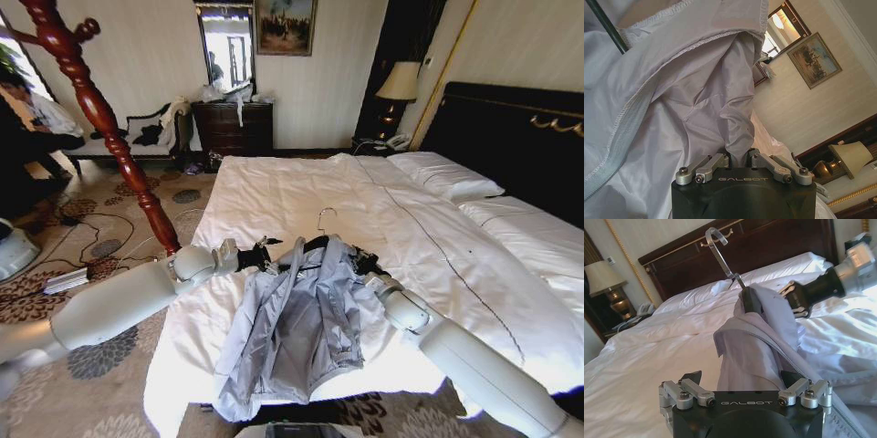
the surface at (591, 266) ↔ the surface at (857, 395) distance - 2.7 metres
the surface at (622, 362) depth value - 1.1 metres
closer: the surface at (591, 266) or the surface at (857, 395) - the surface at (857, 395)
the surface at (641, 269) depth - 2.3 metres
